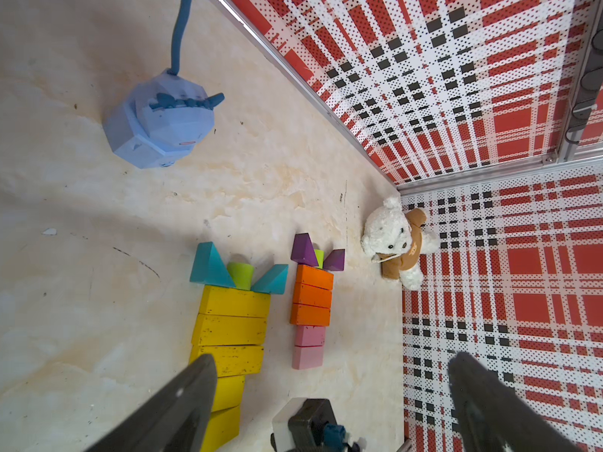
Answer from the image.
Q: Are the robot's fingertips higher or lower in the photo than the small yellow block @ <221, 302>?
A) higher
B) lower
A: B
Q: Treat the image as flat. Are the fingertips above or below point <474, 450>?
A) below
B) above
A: B
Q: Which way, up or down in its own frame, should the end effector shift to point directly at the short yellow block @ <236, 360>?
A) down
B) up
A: A
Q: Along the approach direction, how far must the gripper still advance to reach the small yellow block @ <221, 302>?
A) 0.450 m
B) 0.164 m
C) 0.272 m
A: B
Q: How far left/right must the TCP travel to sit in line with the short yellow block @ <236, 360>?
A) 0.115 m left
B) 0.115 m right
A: A
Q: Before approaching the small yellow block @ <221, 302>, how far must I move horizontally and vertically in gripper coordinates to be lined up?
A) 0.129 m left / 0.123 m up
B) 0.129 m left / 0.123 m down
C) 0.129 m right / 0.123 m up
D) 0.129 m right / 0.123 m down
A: B
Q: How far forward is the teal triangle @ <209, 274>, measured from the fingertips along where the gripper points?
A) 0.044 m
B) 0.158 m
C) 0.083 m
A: B
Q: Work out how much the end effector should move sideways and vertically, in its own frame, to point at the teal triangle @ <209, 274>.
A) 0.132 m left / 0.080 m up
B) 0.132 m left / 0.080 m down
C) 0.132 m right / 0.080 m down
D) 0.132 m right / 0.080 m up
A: B
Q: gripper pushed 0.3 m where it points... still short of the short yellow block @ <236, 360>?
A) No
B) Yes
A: A
